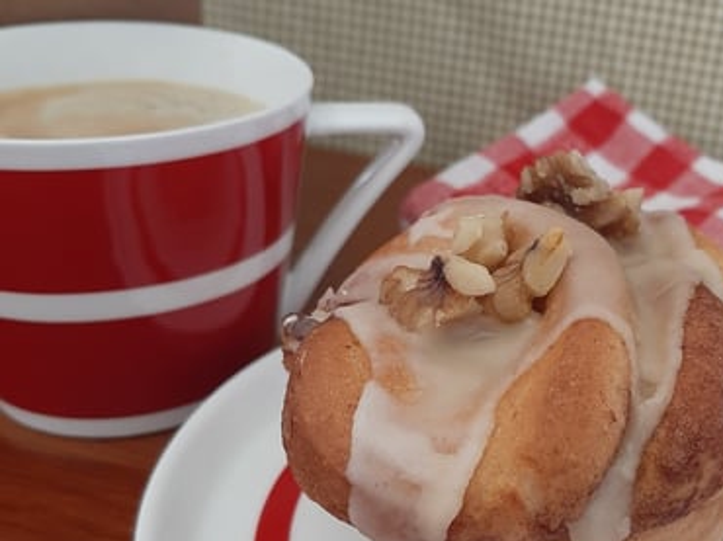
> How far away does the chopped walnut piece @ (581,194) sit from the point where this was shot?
31 centimetres
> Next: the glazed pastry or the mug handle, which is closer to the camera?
the glazed pastry
